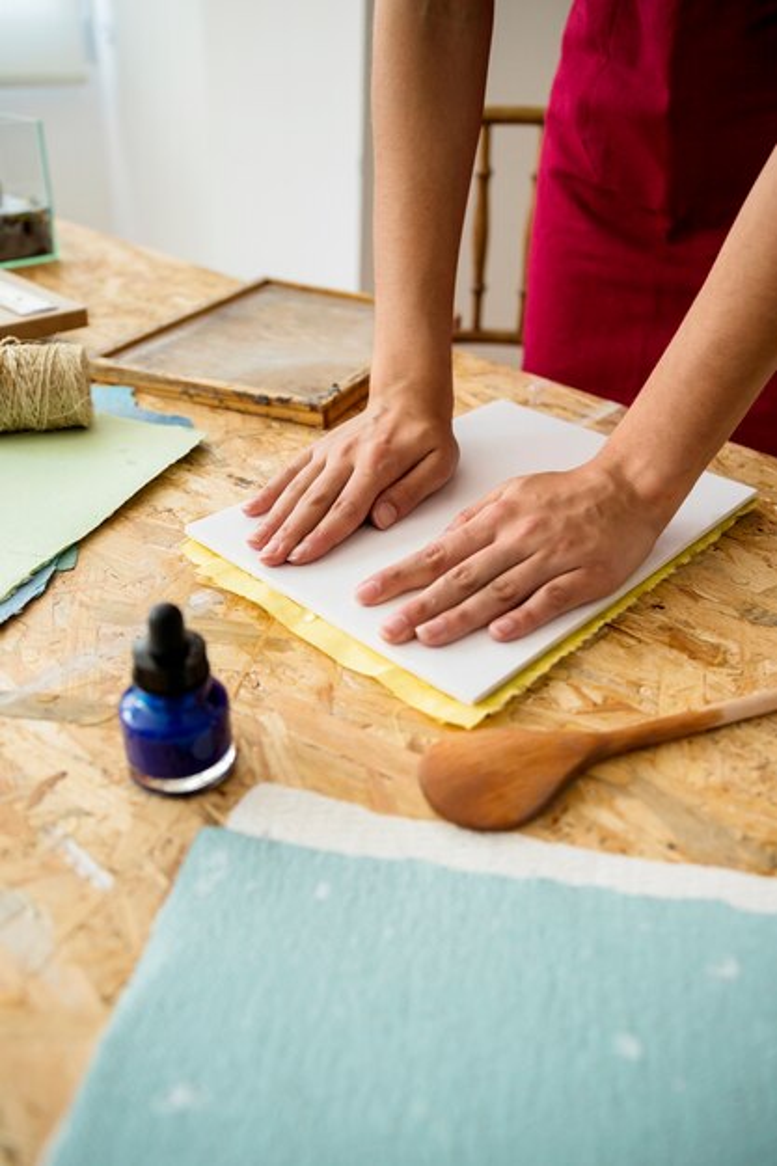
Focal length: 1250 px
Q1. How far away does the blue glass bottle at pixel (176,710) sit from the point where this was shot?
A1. 55.5 cm

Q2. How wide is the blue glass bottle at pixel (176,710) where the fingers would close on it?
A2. 4.9 cm

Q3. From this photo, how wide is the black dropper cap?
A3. 3.2 cm

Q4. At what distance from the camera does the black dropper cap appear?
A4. 53.9 cm

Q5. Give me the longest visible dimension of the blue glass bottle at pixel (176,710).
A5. 8.5 cm

